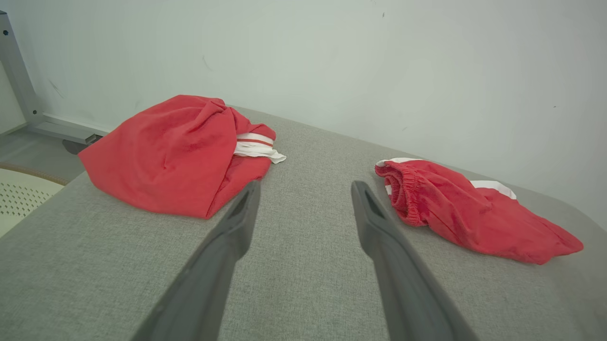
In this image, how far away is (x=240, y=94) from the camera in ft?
2.00

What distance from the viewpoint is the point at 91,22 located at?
0.54 meters

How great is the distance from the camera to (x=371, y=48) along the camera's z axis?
0.54 m

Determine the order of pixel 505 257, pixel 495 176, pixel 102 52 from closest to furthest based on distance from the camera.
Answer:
pixel 505 257, pixel 102 52, pixel 495 176

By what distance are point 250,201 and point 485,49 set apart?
689mm

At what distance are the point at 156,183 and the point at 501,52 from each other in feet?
2.43

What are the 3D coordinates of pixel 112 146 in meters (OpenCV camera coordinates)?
(-0.194, -0.018, 0.233)

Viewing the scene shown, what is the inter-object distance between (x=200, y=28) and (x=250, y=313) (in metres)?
0.60

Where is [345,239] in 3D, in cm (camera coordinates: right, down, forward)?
(4.6, 8.0, 24.3)

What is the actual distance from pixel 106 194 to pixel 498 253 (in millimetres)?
443

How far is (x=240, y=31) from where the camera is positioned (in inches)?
21.07

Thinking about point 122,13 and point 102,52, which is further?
point 102,52

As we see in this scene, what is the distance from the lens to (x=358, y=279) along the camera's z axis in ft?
0.70

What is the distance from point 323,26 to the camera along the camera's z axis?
0.52 metres

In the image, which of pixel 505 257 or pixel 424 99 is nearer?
pixel 505 257

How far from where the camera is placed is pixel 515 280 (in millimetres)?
258

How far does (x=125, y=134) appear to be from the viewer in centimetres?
24.0

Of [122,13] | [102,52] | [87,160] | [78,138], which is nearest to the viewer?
[87,160]

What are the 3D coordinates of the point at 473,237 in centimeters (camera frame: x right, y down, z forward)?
(19.6, 8.5, 25.9)

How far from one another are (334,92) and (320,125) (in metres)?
0.10

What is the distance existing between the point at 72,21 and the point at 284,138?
638 mm

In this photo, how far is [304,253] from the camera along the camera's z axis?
221 mm

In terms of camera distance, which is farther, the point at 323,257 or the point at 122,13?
the point at 122,13
